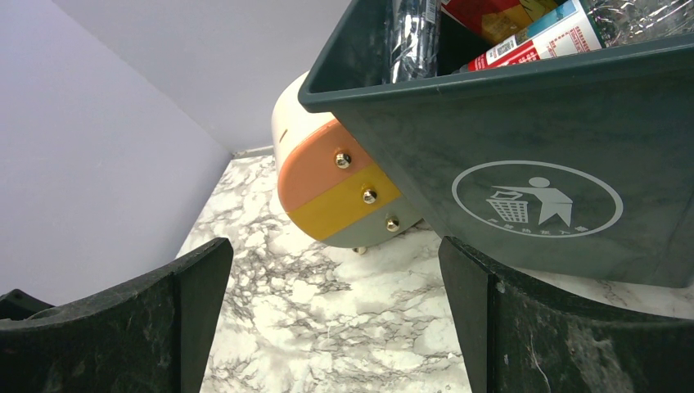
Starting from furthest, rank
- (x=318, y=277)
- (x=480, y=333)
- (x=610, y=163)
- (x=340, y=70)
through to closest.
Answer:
1. (x=318, y=277)
2. (x=340, y=70)
3. (x=610, y=163)
4. (x=480, y=333)

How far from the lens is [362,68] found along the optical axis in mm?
354

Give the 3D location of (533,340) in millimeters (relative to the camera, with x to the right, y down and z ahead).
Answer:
(39, 30, 76)

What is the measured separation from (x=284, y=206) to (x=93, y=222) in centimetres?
58.1

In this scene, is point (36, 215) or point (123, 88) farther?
point (123, 88)

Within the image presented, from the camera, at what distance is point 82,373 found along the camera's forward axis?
0.065 m

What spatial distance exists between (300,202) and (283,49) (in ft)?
1.194

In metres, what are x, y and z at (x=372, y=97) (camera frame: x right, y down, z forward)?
(0.016, -0.070, 0.242)

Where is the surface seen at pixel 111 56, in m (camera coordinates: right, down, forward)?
(-0.566, -0.340, 0.835)

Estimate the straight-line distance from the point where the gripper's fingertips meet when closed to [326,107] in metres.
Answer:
0.155

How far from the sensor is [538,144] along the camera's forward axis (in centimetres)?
23.3

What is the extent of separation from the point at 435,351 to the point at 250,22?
63.0 centimetres

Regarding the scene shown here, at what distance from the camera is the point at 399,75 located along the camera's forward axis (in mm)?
358

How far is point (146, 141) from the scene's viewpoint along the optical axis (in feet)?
2.927

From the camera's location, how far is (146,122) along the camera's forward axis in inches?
35.20

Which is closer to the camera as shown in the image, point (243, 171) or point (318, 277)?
point (318, 277)

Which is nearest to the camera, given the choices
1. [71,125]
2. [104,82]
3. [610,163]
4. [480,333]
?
[480,333]

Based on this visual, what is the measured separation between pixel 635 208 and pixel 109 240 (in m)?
0.954

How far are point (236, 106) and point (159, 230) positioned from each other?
1.243 ft

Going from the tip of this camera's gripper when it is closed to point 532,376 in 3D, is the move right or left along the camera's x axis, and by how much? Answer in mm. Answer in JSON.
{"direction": "right", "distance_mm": 46}

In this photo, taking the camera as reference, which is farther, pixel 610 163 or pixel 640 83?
pixel 610 163

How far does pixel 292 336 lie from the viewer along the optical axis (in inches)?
23.07

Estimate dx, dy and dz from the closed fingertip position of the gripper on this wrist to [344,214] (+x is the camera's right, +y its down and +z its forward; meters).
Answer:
(-0.001, 0.004, 0.360)

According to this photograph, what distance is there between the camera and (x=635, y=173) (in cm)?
22.7

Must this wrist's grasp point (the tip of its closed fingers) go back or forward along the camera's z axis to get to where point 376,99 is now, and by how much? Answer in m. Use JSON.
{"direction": "forward", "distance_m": 0.093}

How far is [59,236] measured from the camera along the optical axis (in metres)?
0.740

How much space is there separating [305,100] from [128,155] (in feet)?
2.501
